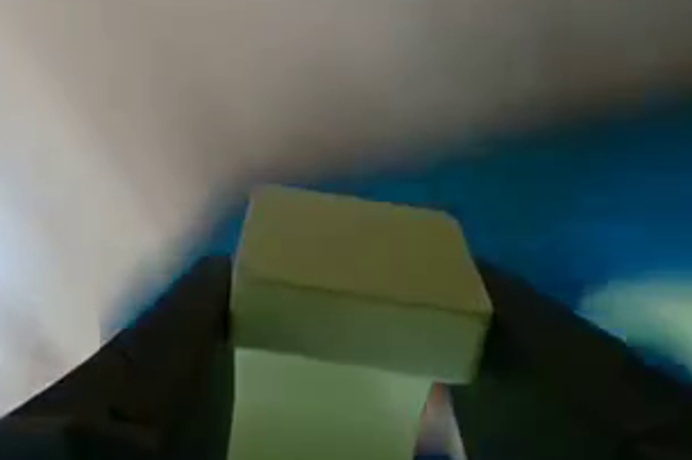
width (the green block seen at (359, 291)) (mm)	29
